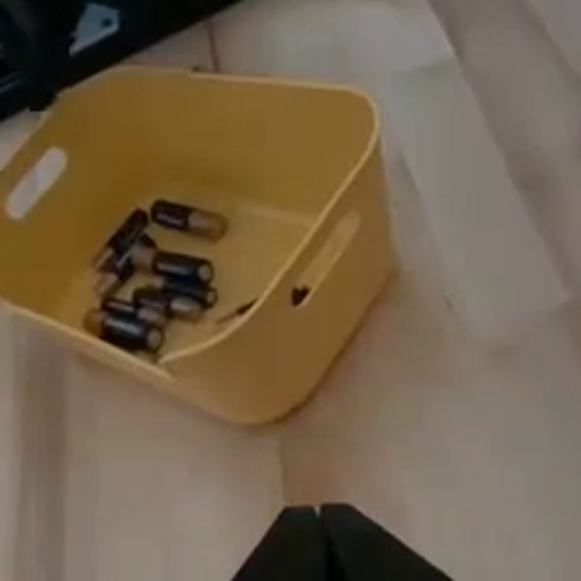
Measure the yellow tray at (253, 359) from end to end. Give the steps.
Physical size ≈ 15.0 cm
Edges: (104, 363), (277, 80)
Apparent size = √((277 − 104)² + (363 − 80)²) = 332 px
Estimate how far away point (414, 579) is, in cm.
8.1
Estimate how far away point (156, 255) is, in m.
0.435
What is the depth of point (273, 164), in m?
0.400
